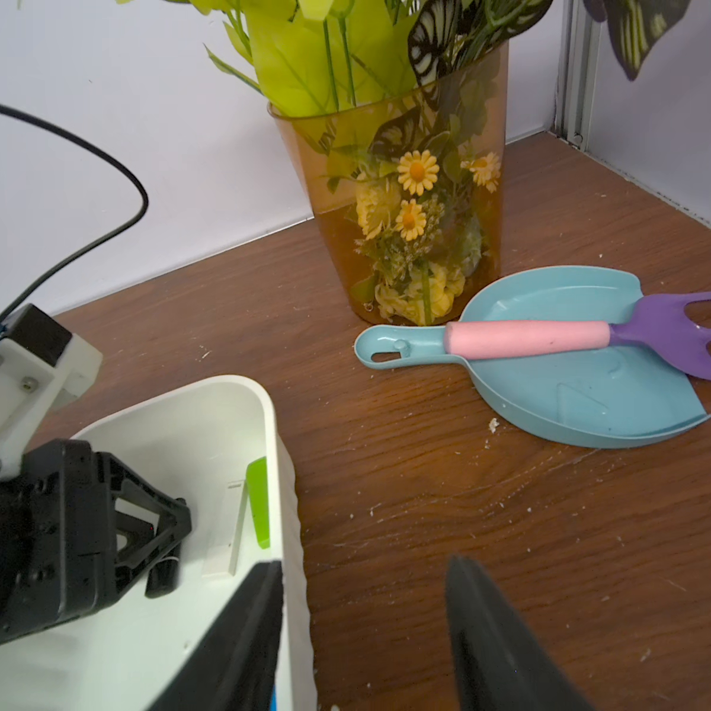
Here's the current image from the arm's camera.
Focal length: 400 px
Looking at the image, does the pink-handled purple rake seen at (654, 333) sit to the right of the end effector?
yes
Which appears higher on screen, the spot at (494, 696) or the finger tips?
the finger tips
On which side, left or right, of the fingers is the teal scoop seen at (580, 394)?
right
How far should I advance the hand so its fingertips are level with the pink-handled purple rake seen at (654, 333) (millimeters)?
about 175 millimeters
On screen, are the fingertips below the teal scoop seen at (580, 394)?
yes
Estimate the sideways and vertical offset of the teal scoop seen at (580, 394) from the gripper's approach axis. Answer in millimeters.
right 147 millimeters, down 46 millimeters
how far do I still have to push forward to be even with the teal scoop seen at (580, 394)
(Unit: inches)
about 6.2 inches
